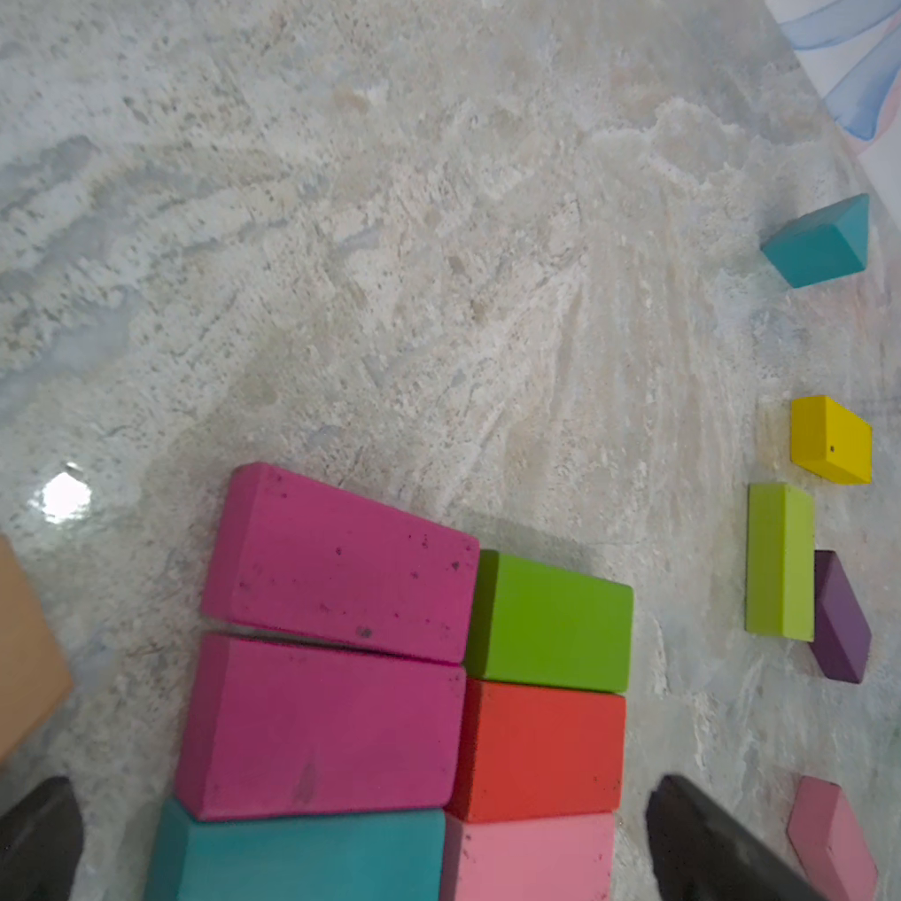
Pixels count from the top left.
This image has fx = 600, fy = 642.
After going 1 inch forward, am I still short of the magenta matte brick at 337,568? yes
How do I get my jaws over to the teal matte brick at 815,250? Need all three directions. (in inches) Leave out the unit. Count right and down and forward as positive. [8.2, -1.8, 8.9]
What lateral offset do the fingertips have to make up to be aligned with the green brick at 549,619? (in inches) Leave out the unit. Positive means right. 1.9
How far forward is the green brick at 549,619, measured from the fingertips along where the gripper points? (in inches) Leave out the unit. 2.4
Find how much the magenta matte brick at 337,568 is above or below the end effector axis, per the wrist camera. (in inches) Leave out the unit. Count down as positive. -0.6
